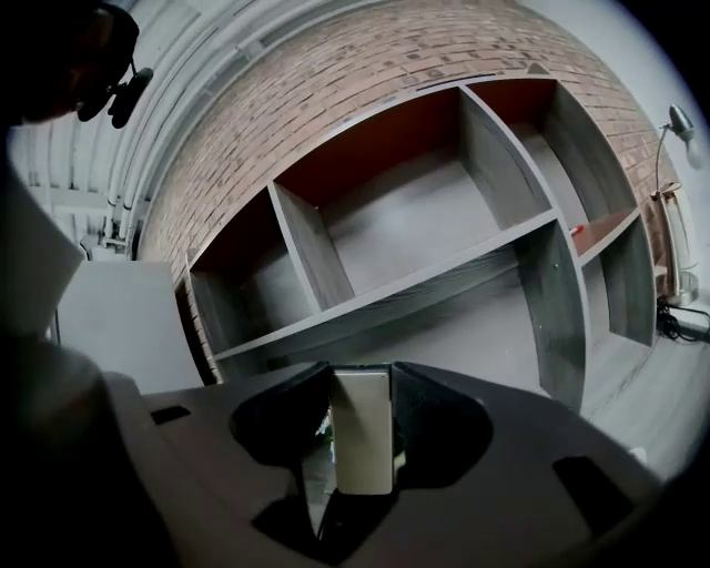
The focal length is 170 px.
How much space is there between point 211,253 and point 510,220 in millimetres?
564

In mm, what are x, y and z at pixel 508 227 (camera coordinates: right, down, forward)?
(247, -91, 217)

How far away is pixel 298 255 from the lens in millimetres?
201

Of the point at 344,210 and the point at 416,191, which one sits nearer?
the point at 416,191

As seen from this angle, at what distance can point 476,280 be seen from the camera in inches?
9.76

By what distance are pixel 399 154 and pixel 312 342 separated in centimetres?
40.6

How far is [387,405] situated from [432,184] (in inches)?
13.28

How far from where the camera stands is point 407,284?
16.4 centimetres

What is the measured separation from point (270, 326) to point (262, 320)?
0.031 meters

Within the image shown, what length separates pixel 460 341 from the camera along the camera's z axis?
275mm

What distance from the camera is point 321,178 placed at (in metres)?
0.250

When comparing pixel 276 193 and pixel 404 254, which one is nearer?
pixel 276 193

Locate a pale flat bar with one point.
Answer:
[363,438]

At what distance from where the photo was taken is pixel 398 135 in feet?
0.688

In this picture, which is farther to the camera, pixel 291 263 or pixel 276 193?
pixel 291 263

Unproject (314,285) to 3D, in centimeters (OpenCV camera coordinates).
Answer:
(-5.7, 0.4, 20.7)

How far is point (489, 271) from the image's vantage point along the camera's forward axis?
240 mm

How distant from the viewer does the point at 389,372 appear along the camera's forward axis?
9.9cm
